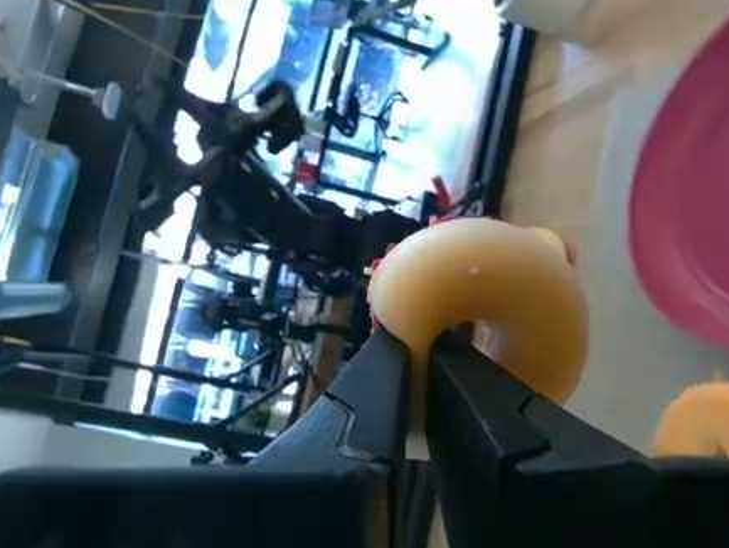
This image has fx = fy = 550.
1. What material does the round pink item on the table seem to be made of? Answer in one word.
plastic
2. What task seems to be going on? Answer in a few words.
picking and placing objects
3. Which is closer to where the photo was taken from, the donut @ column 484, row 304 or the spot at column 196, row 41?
The donut @ column 484, row 304.
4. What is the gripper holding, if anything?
a toy donut
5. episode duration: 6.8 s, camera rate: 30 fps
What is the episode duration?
The episode duration is 6.8 s.
